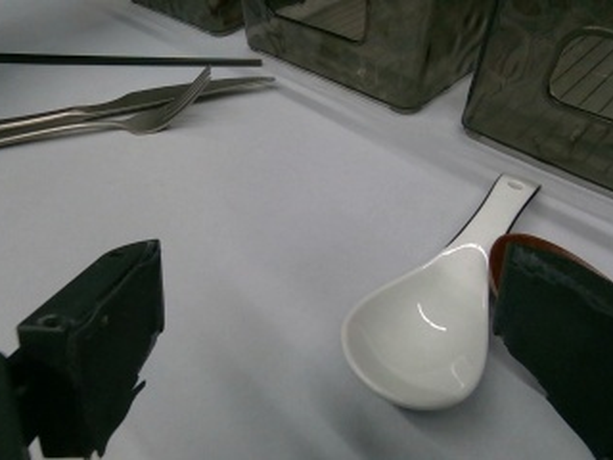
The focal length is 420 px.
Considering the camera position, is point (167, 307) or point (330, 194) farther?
point (330, 194)

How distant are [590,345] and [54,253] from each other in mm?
196

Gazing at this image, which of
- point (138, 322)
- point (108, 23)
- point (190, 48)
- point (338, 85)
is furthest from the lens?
point (108, 23)

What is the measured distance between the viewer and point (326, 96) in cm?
25.6

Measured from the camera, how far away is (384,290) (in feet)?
0.478

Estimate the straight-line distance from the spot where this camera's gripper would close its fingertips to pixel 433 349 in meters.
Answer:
0.053

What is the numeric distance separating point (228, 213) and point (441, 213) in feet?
0.314

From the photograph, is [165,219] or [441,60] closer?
[165,219]

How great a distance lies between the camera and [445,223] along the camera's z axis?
18.1 centimetres

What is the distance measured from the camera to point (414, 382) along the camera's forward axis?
0.400 ft

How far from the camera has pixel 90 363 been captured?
0.060m

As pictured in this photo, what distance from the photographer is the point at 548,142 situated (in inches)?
7.61

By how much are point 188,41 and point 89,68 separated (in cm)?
7.8

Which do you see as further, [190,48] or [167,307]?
[190,48]

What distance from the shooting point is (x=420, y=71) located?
8.74 inches

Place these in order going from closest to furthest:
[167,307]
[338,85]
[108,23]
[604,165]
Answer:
[167,307] < [604,165] < [338,85] < [108,23]

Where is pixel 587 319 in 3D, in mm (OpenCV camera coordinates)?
(46, 15, 71)

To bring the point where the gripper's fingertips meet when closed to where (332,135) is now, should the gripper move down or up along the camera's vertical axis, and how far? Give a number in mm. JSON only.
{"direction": "up", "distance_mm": 58}

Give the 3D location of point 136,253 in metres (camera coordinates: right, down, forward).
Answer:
(-0.033, 0.005, 0.079)

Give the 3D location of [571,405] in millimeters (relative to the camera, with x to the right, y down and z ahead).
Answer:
(47, 31, 75)

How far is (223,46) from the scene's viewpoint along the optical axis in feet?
1.028

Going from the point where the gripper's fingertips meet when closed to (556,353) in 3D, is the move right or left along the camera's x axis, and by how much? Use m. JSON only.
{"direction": "right", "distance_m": 0.042}

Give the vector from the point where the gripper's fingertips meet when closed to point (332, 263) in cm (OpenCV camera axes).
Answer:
(0.7, 0.7, 5.8)

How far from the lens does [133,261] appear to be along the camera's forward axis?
0.250 feet

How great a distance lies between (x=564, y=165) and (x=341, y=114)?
0.376ft

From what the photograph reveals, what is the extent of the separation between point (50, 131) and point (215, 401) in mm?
203

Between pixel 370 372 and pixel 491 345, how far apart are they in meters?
0.052
